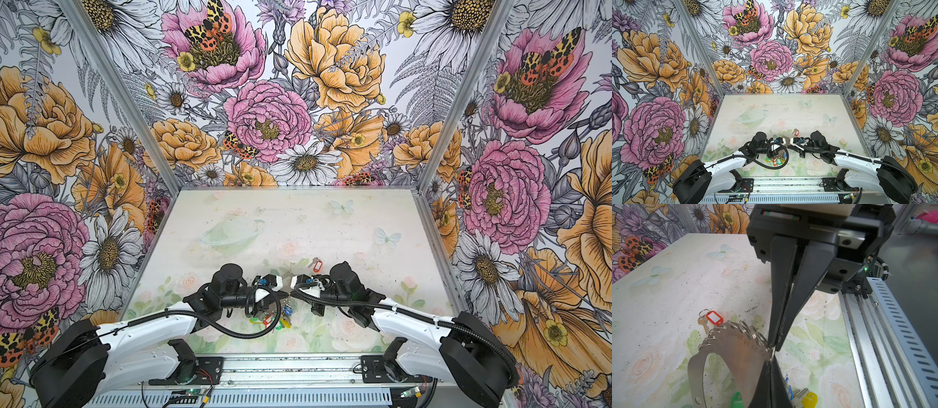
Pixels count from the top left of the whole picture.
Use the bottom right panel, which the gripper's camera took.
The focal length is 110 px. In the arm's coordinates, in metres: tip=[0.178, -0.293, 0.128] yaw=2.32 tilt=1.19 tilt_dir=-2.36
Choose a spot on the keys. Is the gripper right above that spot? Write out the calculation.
Keys: pixel (713, 318)
Where the gripper would land: (776, 389)
Error right in the picture ≈ -0.143 m
Error up in the picture ≈ 0.131 m
Picture right, in the arm's axes = (cos(yaw), sin(yaw)) = (cos(2.32), sin(2.32)) = (-0.681, 0.732)
Picture up, in the arm's axes = (-sin(yaw), cos(yaw)) = (-0.732, -0.681)
Move = error right × picture right + error up × picture up = -0.143 × (-0.681, 0.732) + 0.131 × (-0.732, -0.681) = (0.001, -0.194) m
Target = tip + move = (0.178, -0.293) + (0.001, -0.194) = (0.179, -0.487) m
Distance to move = √(0.001² + (-0.194)²) = 0.194 m
Lined up (within 0.02 m)? 0.194 ≥ 0.02, so no
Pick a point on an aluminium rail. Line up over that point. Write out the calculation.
Aluminium rail: pixel (859, 345)
Where the gripper would land: (776, 389)
Error right in the picture ≈ 0.163 m
Error up in the picture ≈ 0.062 m
Picture right, in the arm's axes = (cos(yaw), sin(yaw)) = (cos(2.32), sin(2.32)) = (-0.681, 0.732)
Picture up, in the arm's axes = (-sin(yaw), cos(yaw)) = (-0.732, -0.681)
Move = error right × picture right + error up × picture up = 0.163 × (-0.681, 0.732) + 0.062 × (-0.732, -0.681) = (-0.156, 0.077) m
Target = tip + move = (0.178, -0.293) + (-0.156, 0.077) = (0.022, -0.216) m
Distance to move = √((-0.156)² + 0.077²) = 0.174 m
Lined up before moving (within 0.02 m)? 0.174 ≥ 0.02, so no
